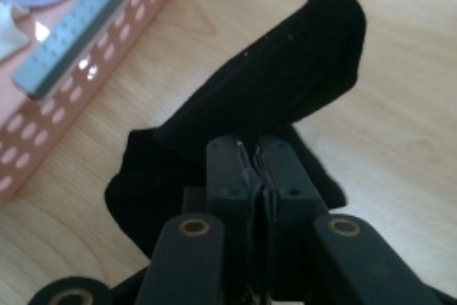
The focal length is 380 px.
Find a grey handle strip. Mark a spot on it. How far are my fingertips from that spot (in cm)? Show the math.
Where the fingertips would meet: pixel (243, 165), depth ≈ 11.2 cm
Grey handle strip: pixel (83, 20), depth ≈ 15.5 cm
Ahead = object depth - fingertip depth = 15.5 - 11.2 = 4.3 cm
Right of the fingertips ≈ -6.2 cm
Down from the fingertips ≈ -5.7 cm
Straight-line distance = √(ahead² + right² + down²) = √(4.3² + (-6.2)² + (-5.7)²) = 9.5 cm
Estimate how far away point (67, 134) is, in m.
0.228
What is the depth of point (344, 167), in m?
0.224
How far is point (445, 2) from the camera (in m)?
0.247
